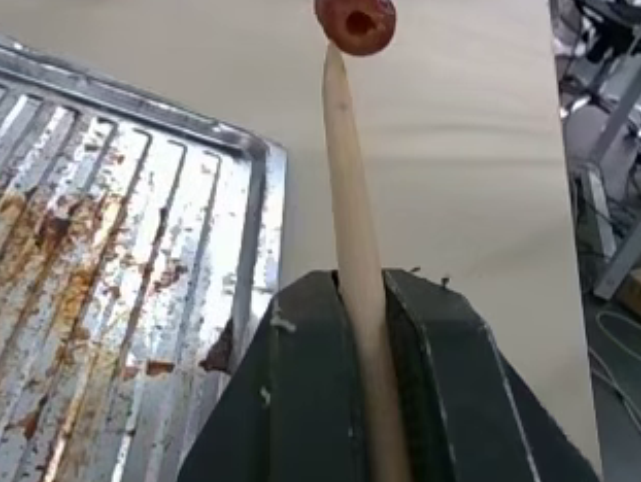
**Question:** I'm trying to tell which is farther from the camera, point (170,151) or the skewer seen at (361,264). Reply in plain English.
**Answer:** Of point (170,151) and the skewer seen at (361,264), the more remote from the camera is point (170,151).

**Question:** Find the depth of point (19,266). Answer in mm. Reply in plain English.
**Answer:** From the viewpoint of this photo, point (19,266) is 223 millimeters away.

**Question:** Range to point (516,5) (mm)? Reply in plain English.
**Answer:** Relative to the camera, point (516,5) sits at a depth of 735 millimeters.

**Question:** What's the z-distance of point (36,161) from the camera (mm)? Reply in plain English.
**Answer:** The depth of point (36,161) is 267 millimeters.

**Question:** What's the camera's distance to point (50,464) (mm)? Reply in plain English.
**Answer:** Point (50,464) is at a depth of 175 millimeters.

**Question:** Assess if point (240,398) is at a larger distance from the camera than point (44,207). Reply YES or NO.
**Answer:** NO

